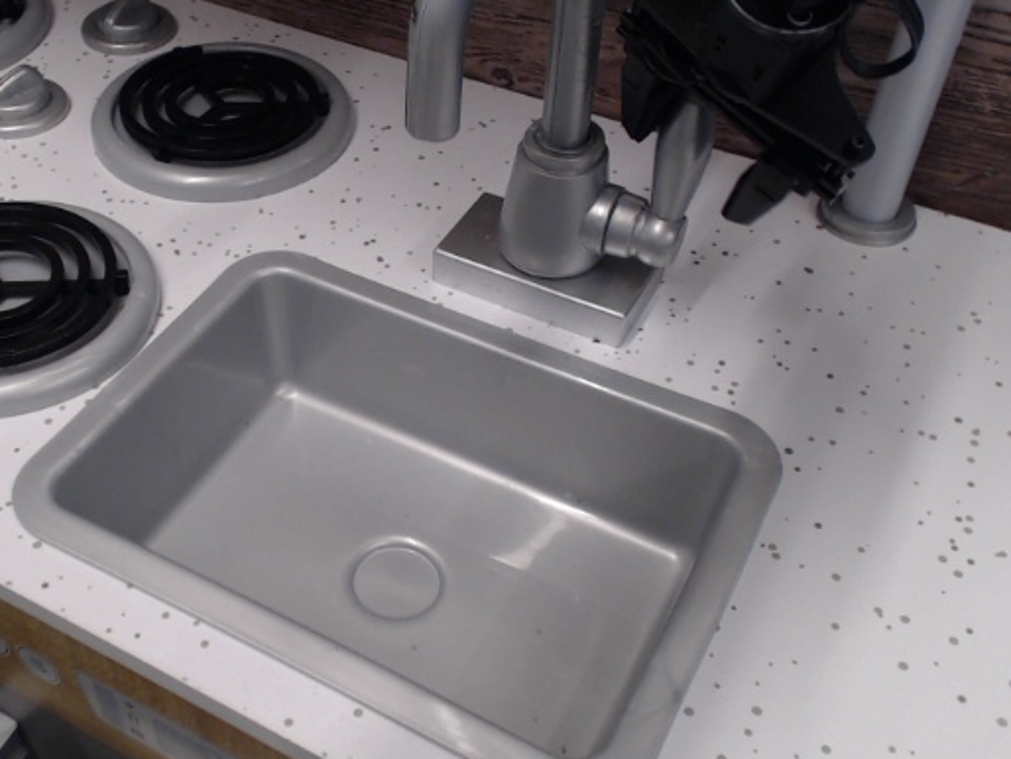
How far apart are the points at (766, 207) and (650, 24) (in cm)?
7.8
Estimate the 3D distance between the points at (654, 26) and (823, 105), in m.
0.066
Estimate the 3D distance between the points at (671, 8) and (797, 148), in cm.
6.5
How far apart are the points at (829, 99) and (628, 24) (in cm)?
7.8
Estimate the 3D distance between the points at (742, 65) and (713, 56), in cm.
1.2
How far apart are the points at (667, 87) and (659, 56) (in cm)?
2.5
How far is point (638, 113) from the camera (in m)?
0.455
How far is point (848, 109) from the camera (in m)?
0.400
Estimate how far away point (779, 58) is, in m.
0.377
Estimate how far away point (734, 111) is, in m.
0.424
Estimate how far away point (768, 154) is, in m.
0.415
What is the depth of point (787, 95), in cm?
40.2
